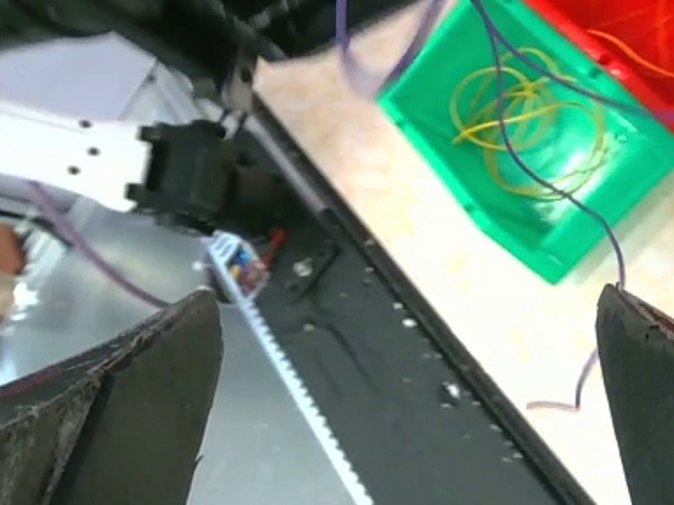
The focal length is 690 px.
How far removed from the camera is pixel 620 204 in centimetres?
40.9

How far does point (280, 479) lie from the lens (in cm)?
59.5

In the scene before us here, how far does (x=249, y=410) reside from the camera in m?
0.636

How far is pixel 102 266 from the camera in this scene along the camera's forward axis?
33.27 inches

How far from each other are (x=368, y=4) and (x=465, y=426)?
358 millimetres

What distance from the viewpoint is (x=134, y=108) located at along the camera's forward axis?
87.2 cm

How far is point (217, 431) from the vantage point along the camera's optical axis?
0.658 meters

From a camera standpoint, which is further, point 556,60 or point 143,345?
point 556,60

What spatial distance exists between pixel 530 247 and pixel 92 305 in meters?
0.581

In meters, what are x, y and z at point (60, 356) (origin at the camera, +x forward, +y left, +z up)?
(0.865, 0.322, -0.121)

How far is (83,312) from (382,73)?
473 mm

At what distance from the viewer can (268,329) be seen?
2.097 ft

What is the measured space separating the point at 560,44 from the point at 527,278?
16.5 cm

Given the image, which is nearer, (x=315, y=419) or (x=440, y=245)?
(x=440, y=245)

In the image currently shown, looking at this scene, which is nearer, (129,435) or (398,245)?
(129,435)

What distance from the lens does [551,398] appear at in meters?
0.453

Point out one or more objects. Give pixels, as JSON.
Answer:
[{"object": "purple cable", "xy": [576, 201]}]

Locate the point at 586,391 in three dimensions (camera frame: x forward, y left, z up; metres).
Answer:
(0.438, -0.163, -0.091)
